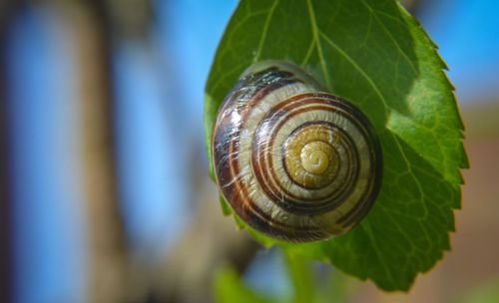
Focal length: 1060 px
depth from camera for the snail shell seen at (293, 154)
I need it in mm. It's 122mm away.
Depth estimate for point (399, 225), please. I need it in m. I'd say 0.119m.
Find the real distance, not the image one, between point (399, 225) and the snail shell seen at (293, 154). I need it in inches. Close to 0.6in.
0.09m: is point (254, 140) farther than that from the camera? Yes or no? yes
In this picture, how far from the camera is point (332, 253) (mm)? Depth: 123mm.
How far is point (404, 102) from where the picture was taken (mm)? Point (404, 102) sits about 116mm away.
